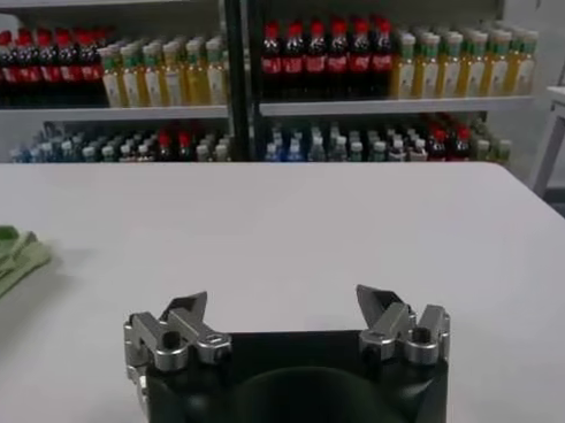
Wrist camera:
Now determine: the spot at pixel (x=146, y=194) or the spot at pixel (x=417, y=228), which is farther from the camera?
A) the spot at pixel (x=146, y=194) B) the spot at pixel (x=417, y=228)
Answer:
A
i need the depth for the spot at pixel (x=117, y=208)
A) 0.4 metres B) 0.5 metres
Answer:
B
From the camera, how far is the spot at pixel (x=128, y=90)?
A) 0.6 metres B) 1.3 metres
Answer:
B
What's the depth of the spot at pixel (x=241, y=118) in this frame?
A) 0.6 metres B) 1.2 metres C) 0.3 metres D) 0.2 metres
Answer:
B
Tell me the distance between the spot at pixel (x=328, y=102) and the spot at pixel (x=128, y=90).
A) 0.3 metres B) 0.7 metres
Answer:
B
